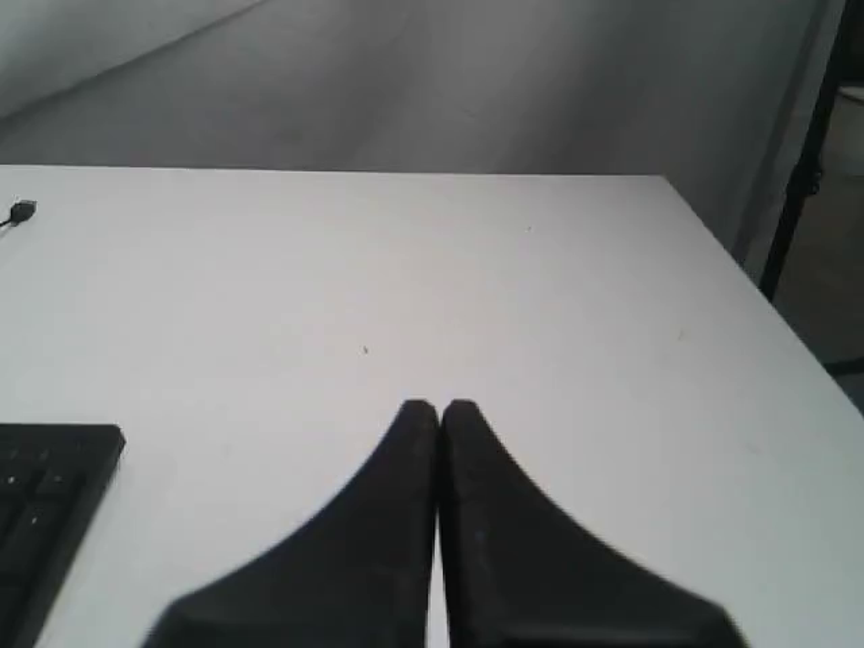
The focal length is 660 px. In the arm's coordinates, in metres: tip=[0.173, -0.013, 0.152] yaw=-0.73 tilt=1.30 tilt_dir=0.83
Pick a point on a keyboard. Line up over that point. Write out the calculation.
Keyboard: at (56, 466)
Going straight down, the gripper lands: below the image
Offset right in the image ≈ -0.163 m
Offset up in the image ≈ 0.124 m
Image right, in the arm's axes = (cos(yaw), sin(yaw)) = (cos(-0.73), sin(-0.73)) = (0.745, -0.667)
Image up, in the arm's axes = (-sin(yaw), cos(yaw)) = (0.667, 0.745)
Move = offset right * image right + offset up * image up = -0.163 * (0.745, -0.667) + 0.124 * (0.667, 0.745) = (-0.039, 0.201) m
Target = tip + move = (0.173, -0.013) + (-0.039, 0.201) = (0.134, 0.188) m
Length of the move = sqrt((-0.039)^2 + 0.201^2) = 0.205 m
Lined up before the move (within 0.02 m)? 0.205 >= 0.02, so no
